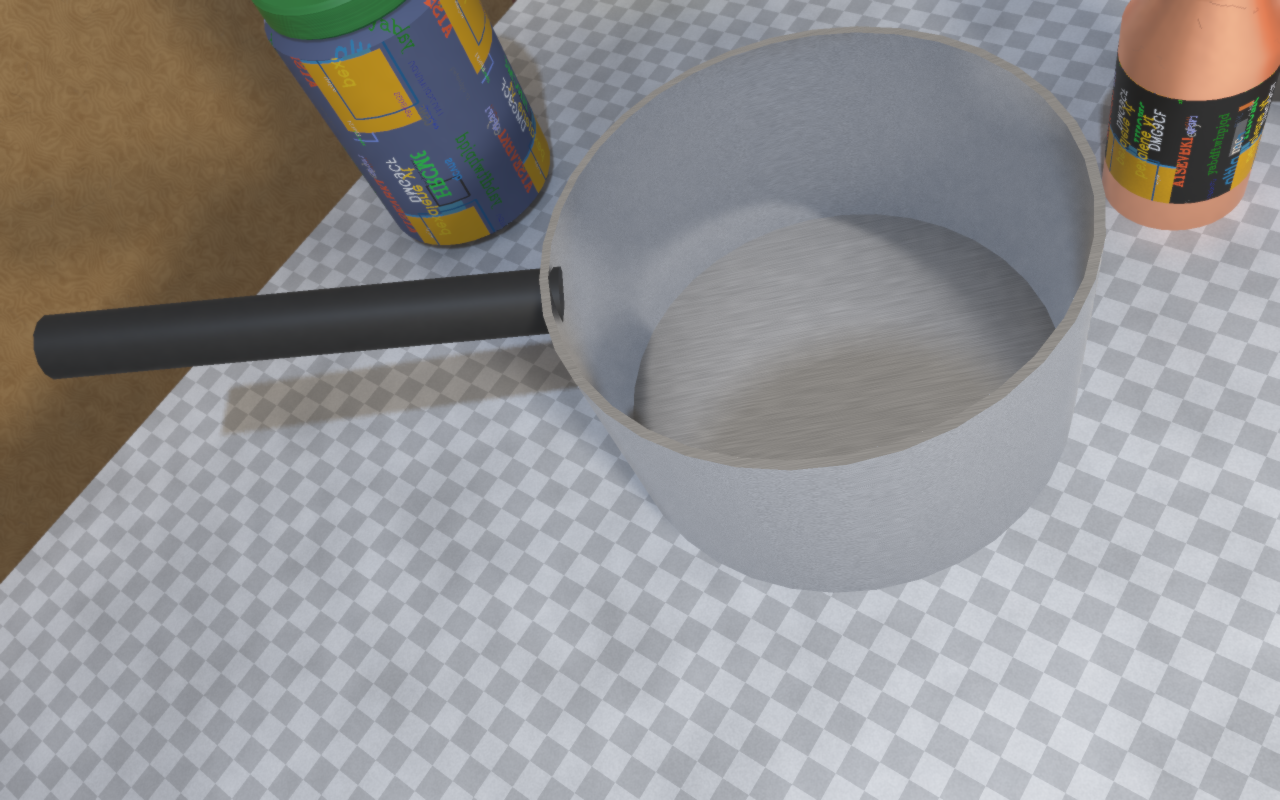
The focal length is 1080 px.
From the camera's point of view, is the pot @ (769, 303) more than 30 cm away? Answer yes or no.
Yes.
Pixel (202, 6) and pixel (1274, 100): which of them is farther from the lens?
Pixel (202, 6).
what's the real distance pixel (825, 48) to the pot @ (769, 303)
10.1 cm.
I'd like the distance from the camera to pixel (605, 120).
51.5 cm.
How far away from the viewer does pixel (352, 373) sit?
47.5 cm.
